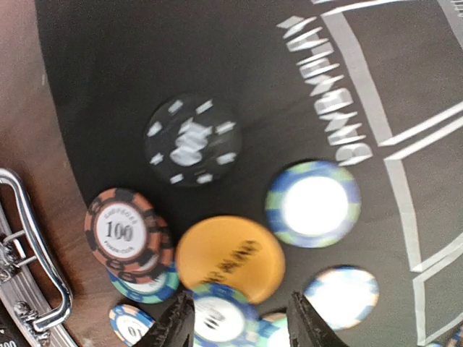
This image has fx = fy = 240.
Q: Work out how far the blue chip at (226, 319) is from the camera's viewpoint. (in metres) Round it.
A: 0.10 metres.
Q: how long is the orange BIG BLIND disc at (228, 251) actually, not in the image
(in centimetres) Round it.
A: 5 centimetres.
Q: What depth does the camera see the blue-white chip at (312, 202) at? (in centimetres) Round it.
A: 10 centimetres.
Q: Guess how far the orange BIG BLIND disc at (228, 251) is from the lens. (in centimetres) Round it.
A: 11 centimetres.
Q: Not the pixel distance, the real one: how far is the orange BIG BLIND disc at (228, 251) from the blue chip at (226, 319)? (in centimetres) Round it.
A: 3 centimetres.
